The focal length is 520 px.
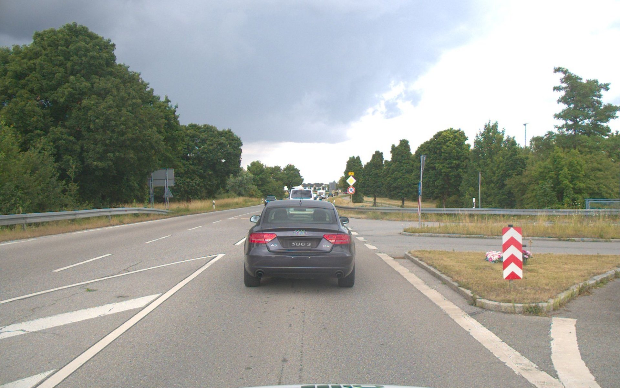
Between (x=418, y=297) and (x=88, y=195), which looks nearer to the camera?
(x=418, y=297)

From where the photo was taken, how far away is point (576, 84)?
36.9m

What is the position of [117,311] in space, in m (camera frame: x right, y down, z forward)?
(-2.56, 1.48, 6.74)

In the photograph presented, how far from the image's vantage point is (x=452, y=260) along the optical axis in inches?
455

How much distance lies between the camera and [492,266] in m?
10.6

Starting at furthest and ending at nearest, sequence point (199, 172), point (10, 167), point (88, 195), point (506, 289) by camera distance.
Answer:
1. point (199, 172)
2. point (88, 195)
3. point (10, 167)
4. point (506, 289)

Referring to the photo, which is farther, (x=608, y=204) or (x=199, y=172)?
(x=199, y=172)

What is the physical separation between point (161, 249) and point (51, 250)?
9.43 feet

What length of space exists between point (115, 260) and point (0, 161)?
1054 centimetres

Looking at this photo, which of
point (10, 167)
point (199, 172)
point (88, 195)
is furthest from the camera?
point (199, 172)

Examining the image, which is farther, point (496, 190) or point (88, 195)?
point (496, 190)

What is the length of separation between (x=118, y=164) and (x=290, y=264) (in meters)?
28.7

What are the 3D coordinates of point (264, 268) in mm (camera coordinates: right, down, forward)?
(-734, 1085, 7619)

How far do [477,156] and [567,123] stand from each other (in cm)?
1520

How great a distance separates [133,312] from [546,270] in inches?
296

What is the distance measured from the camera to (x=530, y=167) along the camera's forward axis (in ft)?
117

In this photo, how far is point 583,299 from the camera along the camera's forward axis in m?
7.73

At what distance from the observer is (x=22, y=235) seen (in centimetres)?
1701

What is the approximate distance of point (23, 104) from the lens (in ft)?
106

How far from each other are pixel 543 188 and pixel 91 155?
27451 millimetres

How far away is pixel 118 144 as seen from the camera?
31263mm

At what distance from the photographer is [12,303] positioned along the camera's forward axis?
7.23 m

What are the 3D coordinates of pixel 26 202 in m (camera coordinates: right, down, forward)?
(-11.42, 0.44, 20.65)
